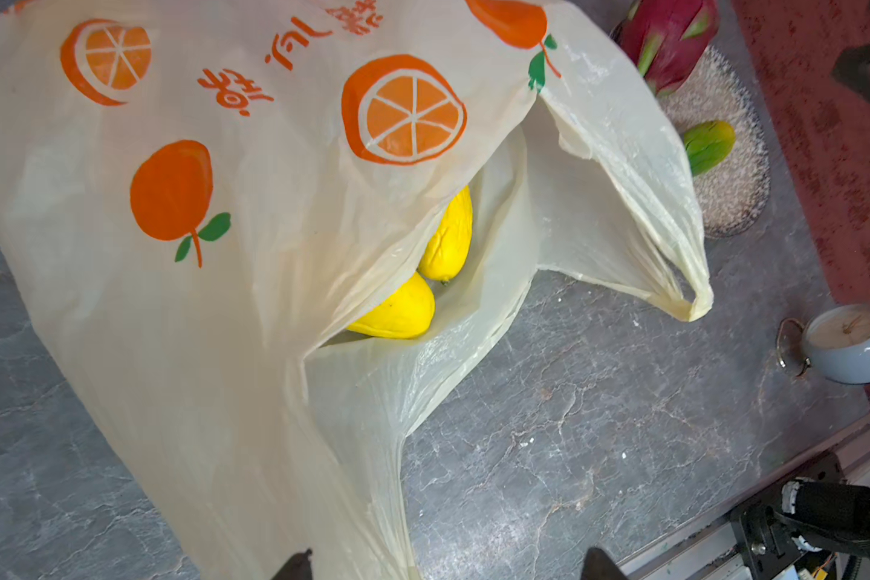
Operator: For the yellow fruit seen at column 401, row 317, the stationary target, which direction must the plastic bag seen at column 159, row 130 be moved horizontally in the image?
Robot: Right
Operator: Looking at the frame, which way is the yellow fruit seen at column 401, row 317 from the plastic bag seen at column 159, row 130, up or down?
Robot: Down
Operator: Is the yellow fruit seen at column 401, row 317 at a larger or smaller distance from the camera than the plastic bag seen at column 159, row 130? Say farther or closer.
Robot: Farther
